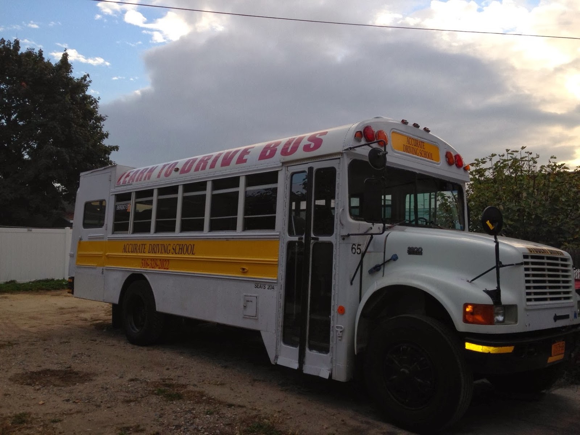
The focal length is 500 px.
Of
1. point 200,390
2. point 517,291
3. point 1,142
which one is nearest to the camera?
point 517,291

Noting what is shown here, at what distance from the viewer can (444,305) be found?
396cm

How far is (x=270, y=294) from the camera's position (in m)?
5.50

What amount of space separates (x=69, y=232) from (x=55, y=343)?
11002 millimetres

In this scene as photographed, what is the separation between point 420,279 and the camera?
4.19 m

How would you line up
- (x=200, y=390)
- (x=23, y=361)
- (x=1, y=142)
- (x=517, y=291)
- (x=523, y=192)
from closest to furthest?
1. (x=517, y=291)
2. (x=200, y=390)
3. (x=23, y=361)
4. (x=523, y=192)
5. (x=1, y=142)

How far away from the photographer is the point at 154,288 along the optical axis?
7.34 m

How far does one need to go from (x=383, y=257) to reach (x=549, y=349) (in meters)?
1.56

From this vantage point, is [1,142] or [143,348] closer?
[143,348]

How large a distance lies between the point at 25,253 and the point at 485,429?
16.2 metres

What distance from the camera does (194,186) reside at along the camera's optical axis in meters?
6.87

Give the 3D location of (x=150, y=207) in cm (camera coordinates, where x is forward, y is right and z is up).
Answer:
(761, -211, 16)

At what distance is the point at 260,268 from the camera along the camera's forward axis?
5.67 metres

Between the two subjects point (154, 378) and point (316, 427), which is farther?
point (154, 378)

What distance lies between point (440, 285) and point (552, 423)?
1768 mm

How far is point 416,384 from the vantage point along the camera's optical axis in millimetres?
4094

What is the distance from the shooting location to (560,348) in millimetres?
4344

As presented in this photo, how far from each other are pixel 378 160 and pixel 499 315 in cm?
160

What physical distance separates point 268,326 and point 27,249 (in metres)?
14.1

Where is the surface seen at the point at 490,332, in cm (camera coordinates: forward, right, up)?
(379, 152, -87)

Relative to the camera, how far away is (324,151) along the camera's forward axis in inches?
200

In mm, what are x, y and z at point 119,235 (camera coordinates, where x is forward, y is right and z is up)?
(8109, -2761, -296)
